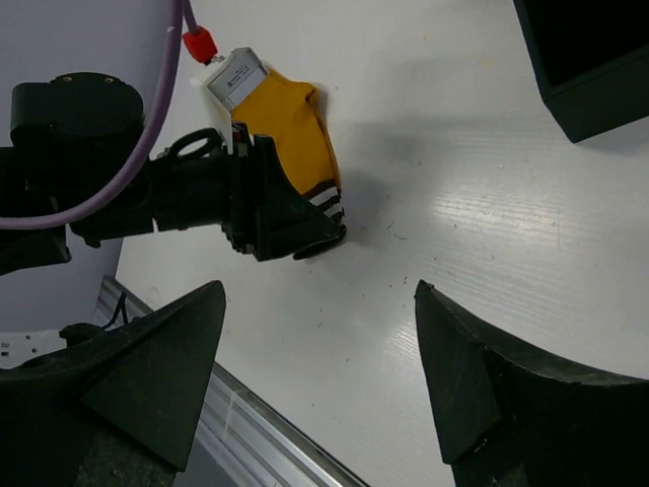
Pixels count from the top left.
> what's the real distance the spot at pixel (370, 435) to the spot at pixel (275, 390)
Roughly 13.2 cm.
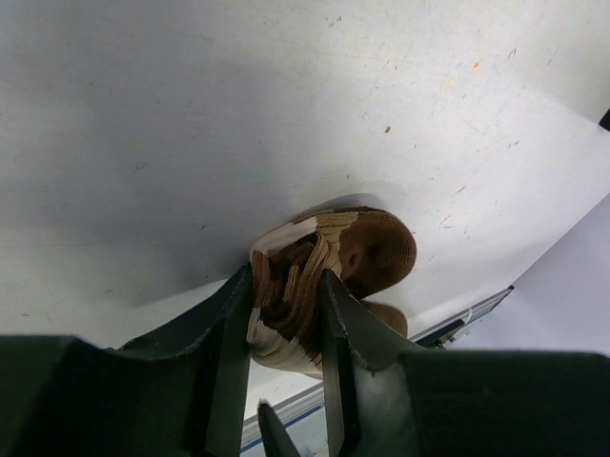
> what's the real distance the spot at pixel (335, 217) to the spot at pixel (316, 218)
Roughly 0.8 cm.
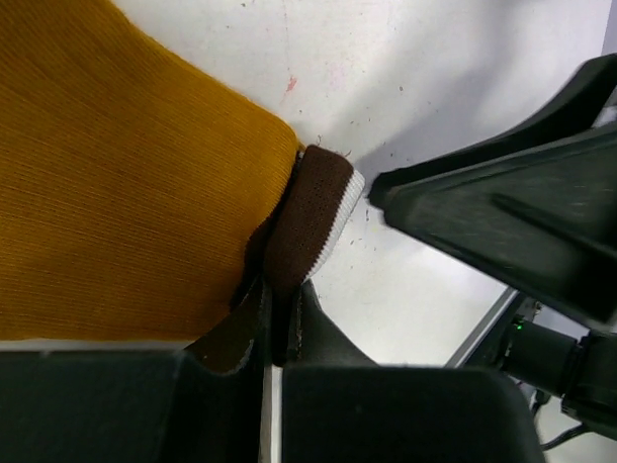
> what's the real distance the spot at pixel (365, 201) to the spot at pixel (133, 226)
Roughly 11.4 cm.
